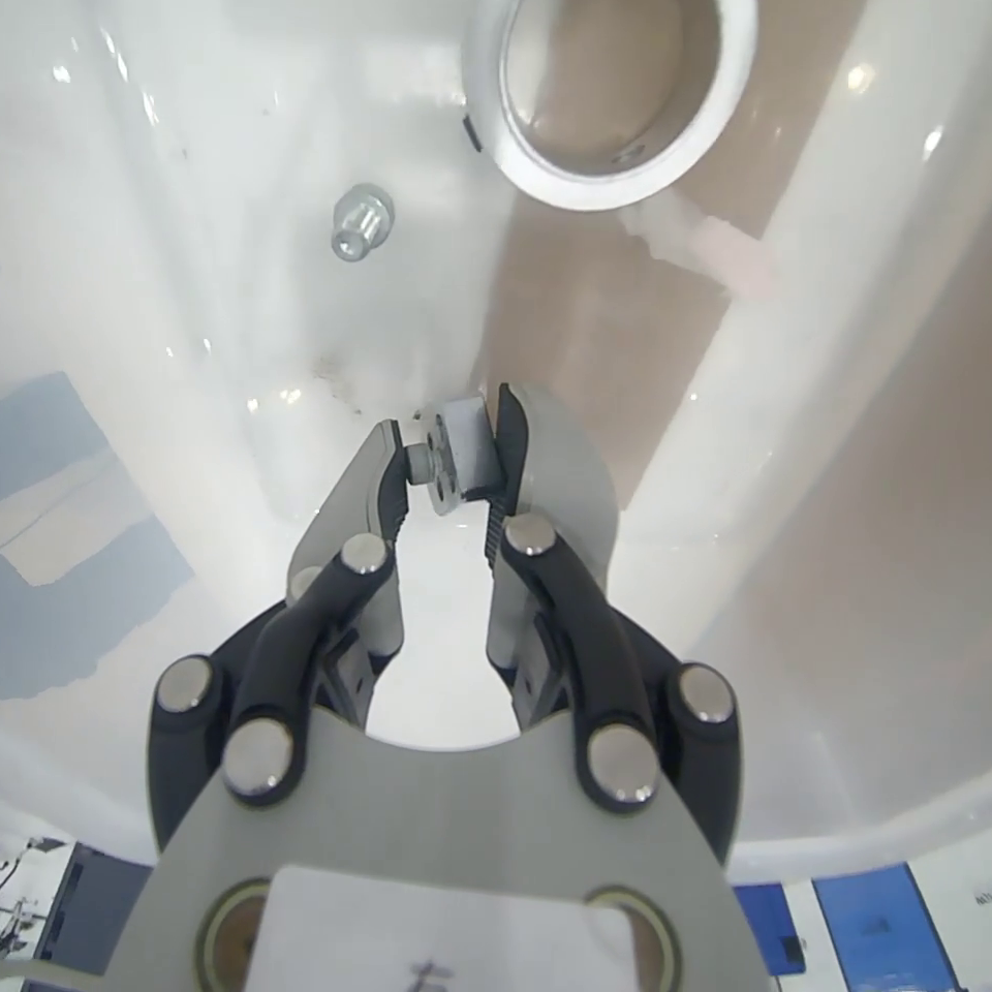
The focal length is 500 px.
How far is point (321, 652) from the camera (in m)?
0.073
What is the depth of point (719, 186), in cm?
10.9
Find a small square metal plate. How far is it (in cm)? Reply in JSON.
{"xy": [462, 437], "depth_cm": 11.8}
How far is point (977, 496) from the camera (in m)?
0.114
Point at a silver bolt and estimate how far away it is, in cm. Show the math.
Pixel: (362, 219)
Opposite edges: (360, 260), (366, 184)
Span in the image = sqrt((366 - 360)**2 + (260 - 184)**2) = 76 px
Actual span ~ 1.7 cm
Depth = focal length * actual span / span in the image = 500 * 1.7 / 76 = 11.2 cm
